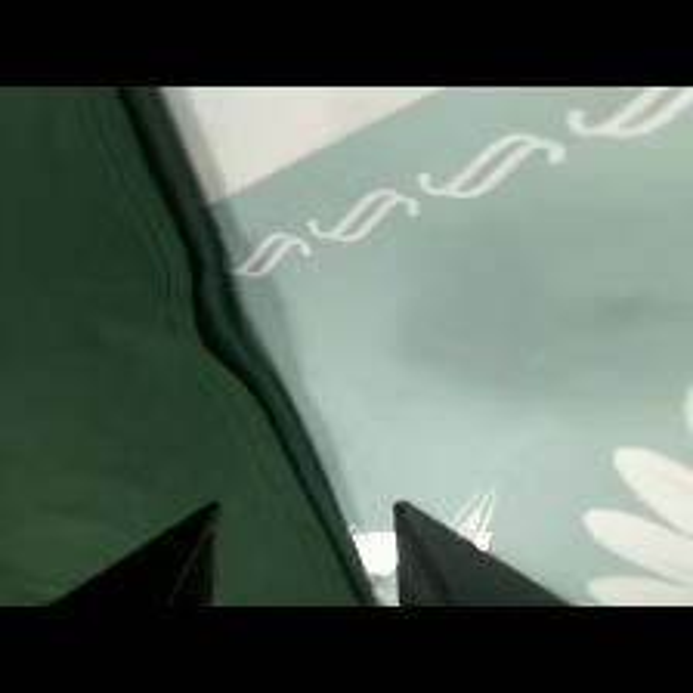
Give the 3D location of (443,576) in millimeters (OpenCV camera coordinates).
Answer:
(31, 42, 154)

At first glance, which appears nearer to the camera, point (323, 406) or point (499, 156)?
point (499, 156)

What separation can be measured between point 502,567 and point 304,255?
0.101 meters

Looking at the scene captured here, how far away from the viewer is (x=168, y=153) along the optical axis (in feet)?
0.706

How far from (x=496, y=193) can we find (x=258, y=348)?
0.095 metres

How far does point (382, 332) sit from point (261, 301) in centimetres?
4.2

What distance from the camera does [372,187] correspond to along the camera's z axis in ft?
0.592

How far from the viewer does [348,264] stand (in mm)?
196

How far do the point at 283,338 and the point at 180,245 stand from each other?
4.6 centimetres

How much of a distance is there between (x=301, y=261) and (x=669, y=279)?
0.096 meters

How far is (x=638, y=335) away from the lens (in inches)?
6.25

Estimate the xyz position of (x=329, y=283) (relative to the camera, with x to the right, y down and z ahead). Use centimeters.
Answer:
(0.8, -2.9, 20.2)

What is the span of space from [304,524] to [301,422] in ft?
0.146

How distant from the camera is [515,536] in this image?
20.4cm

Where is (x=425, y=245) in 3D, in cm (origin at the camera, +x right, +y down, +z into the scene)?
(3.1, -3.5, 17.9)

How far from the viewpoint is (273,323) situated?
0.222m

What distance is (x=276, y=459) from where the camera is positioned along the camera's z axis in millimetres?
250

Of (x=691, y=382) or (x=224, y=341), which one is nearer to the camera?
(x=691, y=382)

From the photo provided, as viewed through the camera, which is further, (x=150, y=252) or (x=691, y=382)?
(x=150, y=252)

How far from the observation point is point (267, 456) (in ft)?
0.827

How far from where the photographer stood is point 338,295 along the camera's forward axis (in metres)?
0.202
